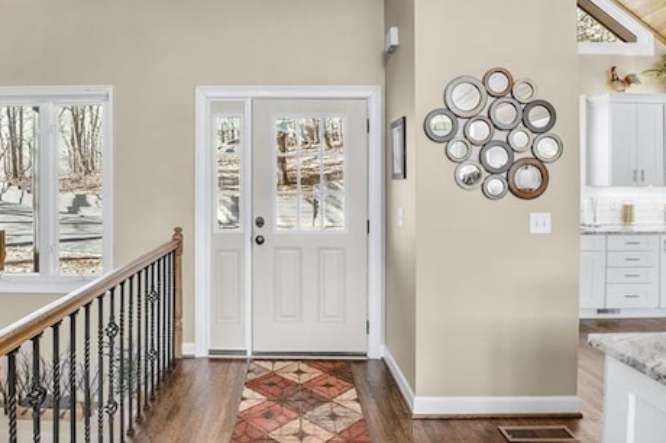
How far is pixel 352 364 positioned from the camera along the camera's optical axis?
12.4 ft

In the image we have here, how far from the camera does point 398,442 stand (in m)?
2.67

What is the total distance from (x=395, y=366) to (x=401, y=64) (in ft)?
6.67

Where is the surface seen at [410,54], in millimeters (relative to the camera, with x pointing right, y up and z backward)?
(461, 1008, -2979)

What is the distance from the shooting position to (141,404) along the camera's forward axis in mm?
2959

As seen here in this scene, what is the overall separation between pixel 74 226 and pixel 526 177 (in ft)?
10.9

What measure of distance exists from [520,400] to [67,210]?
3.49 m

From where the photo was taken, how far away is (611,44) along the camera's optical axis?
5214 mm

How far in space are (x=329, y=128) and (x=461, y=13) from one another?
1.32 metres

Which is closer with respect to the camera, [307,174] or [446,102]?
[446,102]

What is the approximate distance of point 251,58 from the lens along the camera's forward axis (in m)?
3.74

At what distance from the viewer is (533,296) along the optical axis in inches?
117

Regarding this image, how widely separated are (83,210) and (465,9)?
314cm

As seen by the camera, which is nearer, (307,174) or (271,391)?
(271,391)

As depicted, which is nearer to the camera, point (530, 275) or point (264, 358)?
point (530, 275)

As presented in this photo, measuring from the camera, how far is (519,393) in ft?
9.87

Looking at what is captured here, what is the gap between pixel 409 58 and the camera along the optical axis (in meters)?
3.02

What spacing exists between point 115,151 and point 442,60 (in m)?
2.51

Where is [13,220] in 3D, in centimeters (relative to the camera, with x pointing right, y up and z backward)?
(-258, 0, -382)

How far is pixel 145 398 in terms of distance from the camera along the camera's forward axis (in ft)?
9.45

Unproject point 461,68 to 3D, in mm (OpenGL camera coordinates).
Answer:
(729, 879, -2868)
